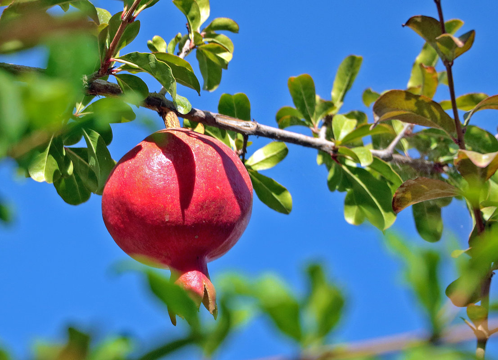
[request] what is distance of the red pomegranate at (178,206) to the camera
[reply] approx. 397 millimeters
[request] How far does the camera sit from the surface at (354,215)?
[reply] approx. 584 millimeters
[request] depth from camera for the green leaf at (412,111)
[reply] approx. 465 millimeters
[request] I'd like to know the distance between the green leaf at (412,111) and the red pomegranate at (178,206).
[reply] approx. 158 millimeters
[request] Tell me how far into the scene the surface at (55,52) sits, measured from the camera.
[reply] approx. 245 millimeters
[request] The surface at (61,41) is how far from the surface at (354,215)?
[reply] approx. 371 millimeters
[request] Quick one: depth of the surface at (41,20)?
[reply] approx. 250 millimeters
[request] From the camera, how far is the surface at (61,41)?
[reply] approx. 245 millimeters
